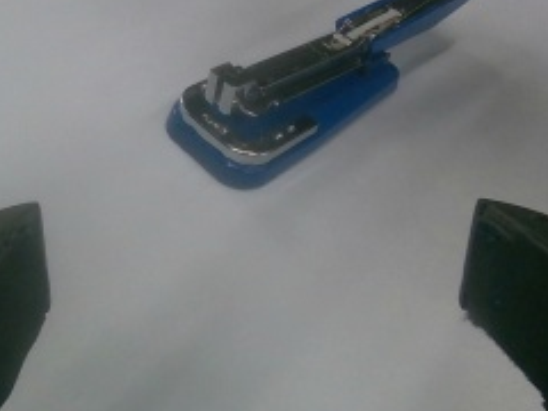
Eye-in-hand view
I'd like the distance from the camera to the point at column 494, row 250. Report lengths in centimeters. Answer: 8.5 centimeters
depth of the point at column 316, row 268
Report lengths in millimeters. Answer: 199 millimeters
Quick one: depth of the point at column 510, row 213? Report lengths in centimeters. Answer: 8.5 centimeters
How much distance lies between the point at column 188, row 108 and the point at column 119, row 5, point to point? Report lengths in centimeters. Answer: 11.8 centimeters
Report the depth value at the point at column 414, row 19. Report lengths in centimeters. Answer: 28.4 centimeters
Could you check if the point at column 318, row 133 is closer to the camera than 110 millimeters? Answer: no
